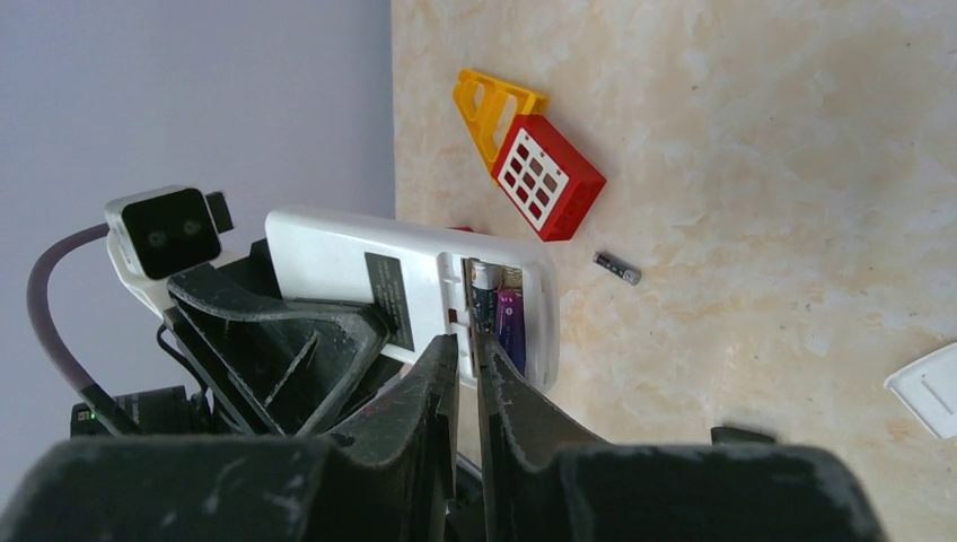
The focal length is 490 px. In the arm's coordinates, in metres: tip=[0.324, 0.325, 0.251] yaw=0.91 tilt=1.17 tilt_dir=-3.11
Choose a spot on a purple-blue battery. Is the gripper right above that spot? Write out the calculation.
Purple-blue battery: at (509, 318)
Where the gripper would land: (805, 293)
Error right in the image ≈ 0.009 m (measured parallel to the ground, though from here the point appears left of the landing spot)
Error up in the image ≈ 0.007 m (measured parallel to the ground, though from here the point appears below the landing spot)
Image right, in the arm's axes = (cos(yaw), sin(yaw)) = (cos(0.91), sin(0.91)) = (0.614, 0.790)
Image up, in the arm's axes = (-sin(yaw), cos(yaw)) = (-0.790, 0.614)
Move = error right × image right + error up × image up = 0.009 × (0.614, 0.790) + 0.007 × (-0.790, 0.614) = (0.000, 0.011) m
New position = tip + move = (0.324, 0.325) + (0.000, 0.011) = (0.324, 0.336) m
Distance to move = √(0.000² + 0.011²) = 0.011 m
Lined up (within 0.02 m)? 0.011 < 0.02, so yes
